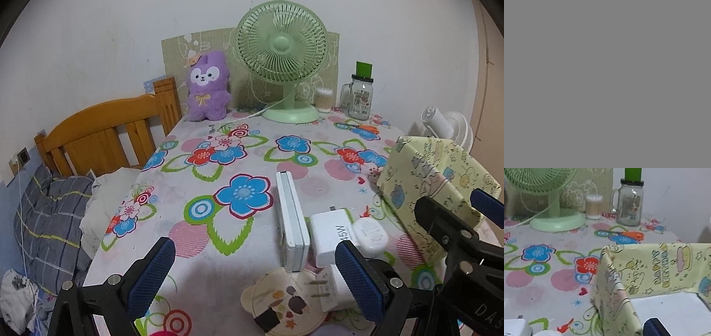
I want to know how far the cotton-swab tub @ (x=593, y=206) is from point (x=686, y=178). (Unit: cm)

The vector from the cotton-swab tub @ (x=593, y=206) to point (x=686, y=178) has a length of 40.9 cm.

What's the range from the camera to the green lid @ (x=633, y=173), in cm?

The range from the camera to the green lid @ (x=633, y=173) is 52.8 cm.

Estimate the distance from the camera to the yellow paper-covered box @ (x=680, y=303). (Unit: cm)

The camera is separated from the yellow paper-covered box @ (x=680, y=303) by 29.1 cm.

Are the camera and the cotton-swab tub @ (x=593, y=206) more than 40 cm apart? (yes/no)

yes

